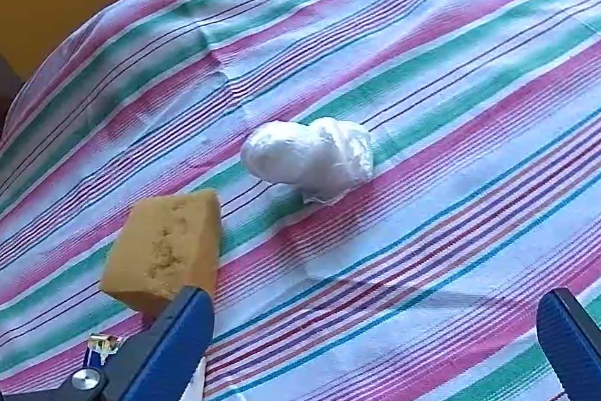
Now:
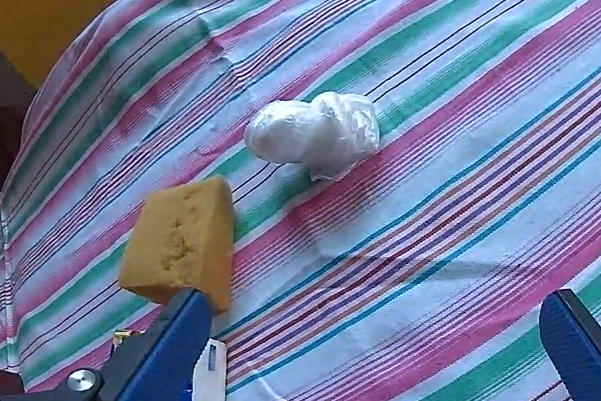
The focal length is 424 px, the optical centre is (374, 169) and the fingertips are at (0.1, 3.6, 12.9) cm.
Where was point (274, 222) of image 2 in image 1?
[262, 240]
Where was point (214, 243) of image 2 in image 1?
[205, 256]
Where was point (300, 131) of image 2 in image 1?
[298, 153]
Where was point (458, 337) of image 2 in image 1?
[441, 363]
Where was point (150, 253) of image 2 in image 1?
[136, 259]
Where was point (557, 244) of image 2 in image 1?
[540, 280]
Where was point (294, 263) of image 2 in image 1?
[281, 282]
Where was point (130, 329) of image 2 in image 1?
[107, 334]
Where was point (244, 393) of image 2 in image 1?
out of view
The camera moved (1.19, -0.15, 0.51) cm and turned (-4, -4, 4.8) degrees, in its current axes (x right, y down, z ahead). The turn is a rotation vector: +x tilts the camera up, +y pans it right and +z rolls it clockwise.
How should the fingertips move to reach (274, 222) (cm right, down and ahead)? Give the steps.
Same point in image 1: (262, 240)
Lens distortion: small
Without the rotation = (262, 240) rotated by (4, 4, -4.8) degrees = (299, 217)
Disparity in x = 299 - 274 = 25 px
Pixels from centre = 299 - 374 = -75 px
Depth = (focal length * move right - pixels from centre * move ahead) / disparity = (424 * 1.19 - (-75) * 0.51) / 25 = (504.56 - (-38.25)) / 25 = 542.81 / 25 = 21.7 cm
Right of the camera ~ -5.3 cm
Down from the camera ~ 2.8 cm
Offset = (right, down, depth) - fingertips = (-5.3, 2.8, 21.7) - (0.1, 3.6, 12.9) = (-5.4, -0.8, 8.8) cm
Is that point where the fingertips would close? no
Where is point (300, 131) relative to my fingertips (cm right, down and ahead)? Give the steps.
Same point in image 1: (298, 153)
Lens distortion: small
Without the rotation = (298, 153) rotated by (4, 4, -4.8) degrees = (326, 129)
Disparity in x = 326 - 300 = 26 px
Pixels from centre = 326 - 374 = -48 px
Depth = (focal length * move right - pixels from centre * move ahead) / disparity = (424 * 1.19 - (-48) * 0.51) / 26 = (504.56 - (-24.48)) / 26 = 529.04 / 26 = 20.3 cm
Right of the camera = (x - centre x) * depth / focal length = (300 - 374) * 20.3 / 424 = -3.5 cm
Down from the camera = (y - centre y) * depth / focal length = (131 - 169) * 20.3 / 424 = -1.8 cm
Offset = (right, down, depth) - fingertips = (-3.5, -1.8, 20.3) - (0.1, 3.6, 12.9) = (-3.6, -5.4, 7.4) cm
Is that point where the fingertips would close? no
